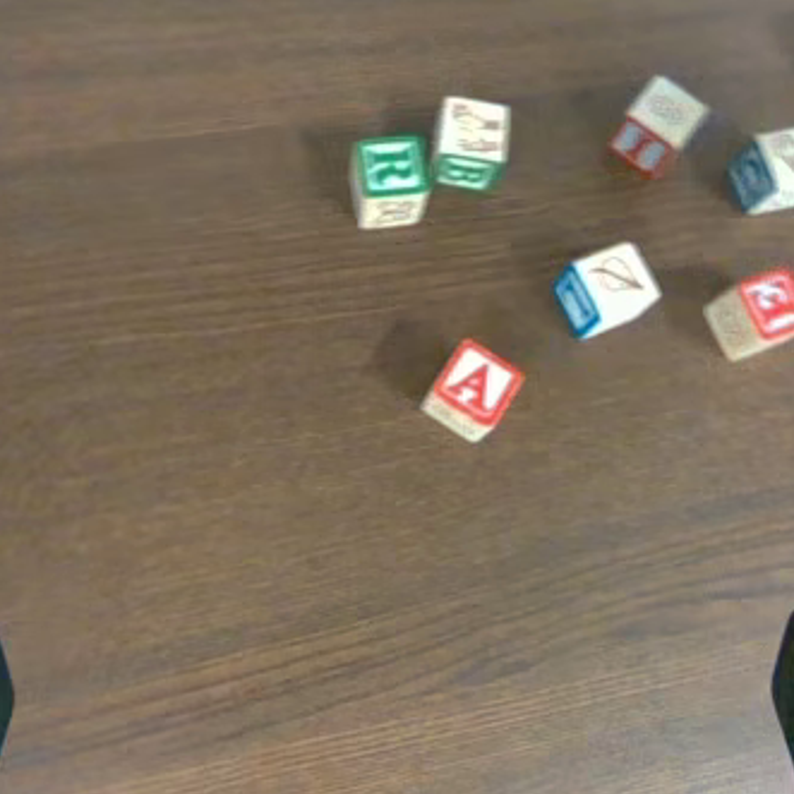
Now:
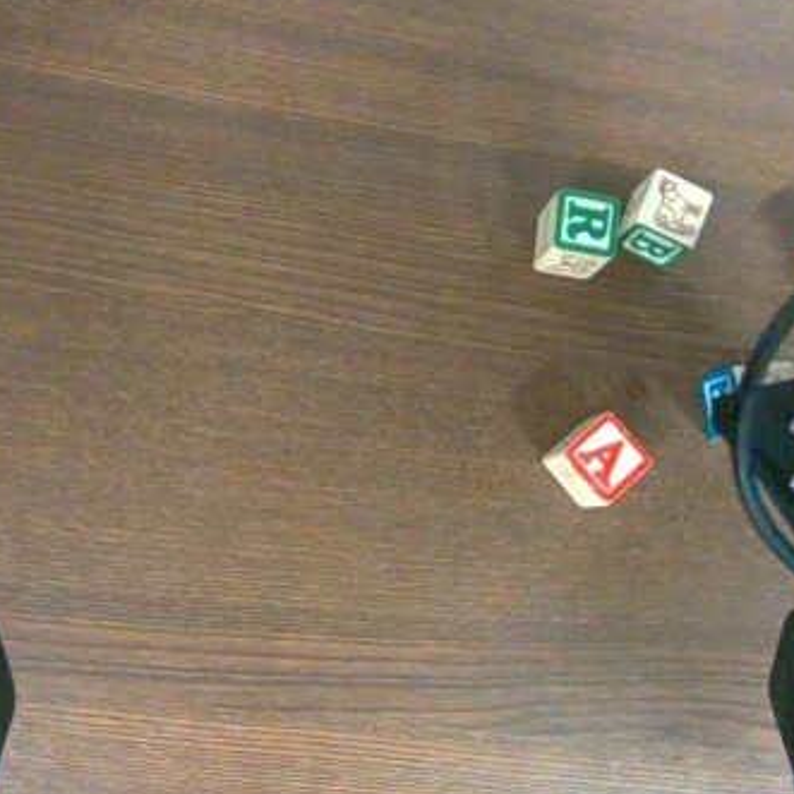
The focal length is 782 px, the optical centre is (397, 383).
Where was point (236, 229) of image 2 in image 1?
[51, 275]
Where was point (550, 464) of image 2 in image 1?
[428, 409]
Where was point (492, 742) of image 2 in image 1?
[453, 700]
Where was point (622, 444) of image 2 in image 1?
[487, 367]
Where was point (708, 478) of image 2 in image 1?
[588, 377]
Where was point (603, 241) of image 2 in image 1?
[412, 179]
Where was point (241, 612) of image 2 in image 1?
[160, 652]
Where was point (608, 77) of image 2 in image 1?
[382, 30]
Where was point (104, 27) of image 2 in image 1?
out of view
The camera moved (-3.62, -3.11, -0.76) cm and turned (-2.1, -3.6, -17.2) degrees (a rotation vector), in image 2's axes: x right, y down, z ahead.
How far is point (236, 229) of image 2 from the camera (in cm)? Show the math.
Match in image 1: (51, 275)
Lens distortion: small
Without the rotation = (51, 275) rotated by (2.1, 3.6, 17.2) degrees = (155, 160)
Parallax in x = 155 - 236 = -81 px
Pixels from centre = 155 - 397 = -242 px
Depth = (focal length * move right - pixels from centre * move ahead) / parallax = (782 * (-3.62) - (-242) * (-0.76)) / (-81) = (-2830.84 - 183.92) / (-81) = -3014.76 / (-81) = 37.2 cm
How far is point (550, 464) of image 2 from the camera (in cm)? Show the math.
Match in image 1: (428, 409)
Lens distortion: small
Without the rotation = (428, 409) rotated by (2.1, 3.6, 17.2) degrees = (472, 396)
Parallax in x = 472 - 550 = -78 px
Pixels from centre = 472 - 397 = 75 px
Depth = (focal length * move right - pixels from centre * move ahead) / parallax = (782 * (-3.62) - 75 * (-0.76)) / (-78) = (-2830.84 - (-57)) / (-78) = -2773.84 / (-78) = 35.6 cm
